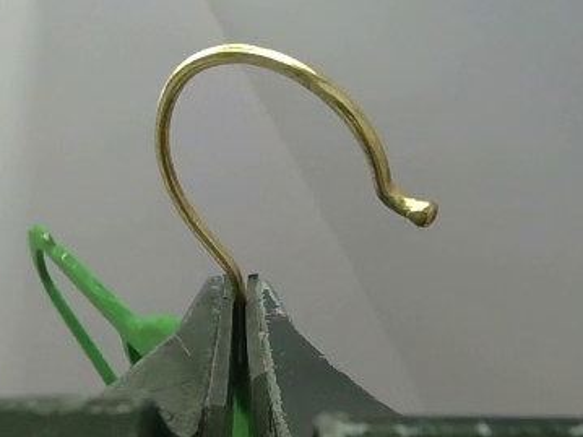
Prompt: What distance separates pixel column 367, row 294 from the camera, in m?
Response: Depth: 0.991 m.

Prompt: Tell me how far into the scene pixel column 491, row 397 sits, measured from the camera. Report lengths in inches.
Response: It's about 34.9 in away.

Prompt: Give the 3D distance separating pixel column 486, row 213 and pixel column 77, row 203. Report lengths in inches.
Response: The distance is about 19.4 in.

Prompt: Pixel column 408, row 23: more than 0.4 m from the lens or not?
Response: Yes.

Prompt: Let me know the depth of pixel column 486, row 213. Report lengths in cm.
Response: Estimated at 72.7 cm.

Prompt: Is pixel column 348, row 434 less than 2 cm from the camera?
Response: No.

